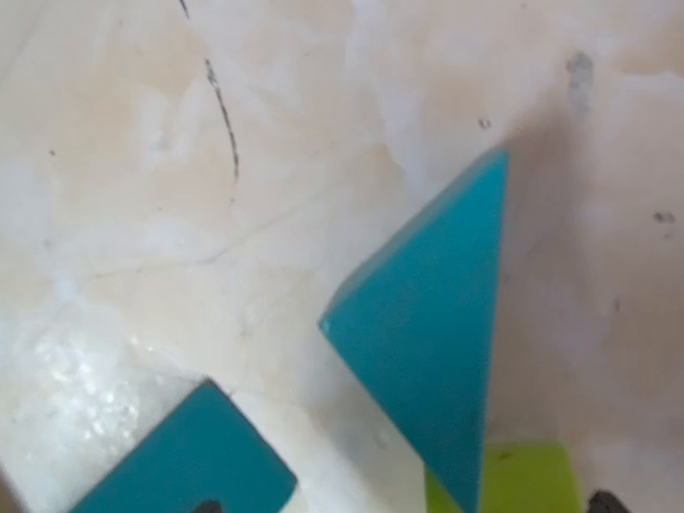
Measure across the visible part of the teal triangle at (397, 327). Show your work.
Real size ≈ 2.7 cm
Edge pixels: (321, 321), (493, 335)
Size in the image = sqrt((493 - 321)^2 + (335 - 321)^2) = 173 px
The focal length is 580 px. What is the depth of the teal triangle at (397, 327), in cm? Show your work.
Depth = focal length * real size / size in the image = 580 * 2.7 / 173 = 9.1 cm
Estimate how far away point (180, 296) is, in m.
0.123
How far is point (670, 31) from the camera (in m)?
0.118
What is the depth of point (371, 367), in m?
0.093
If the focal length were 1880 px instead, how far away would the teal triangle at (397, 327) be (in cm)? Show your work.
Depth = focal length * real size / size in the image = 1880 * 2.7 / 173 = 29.3 cm
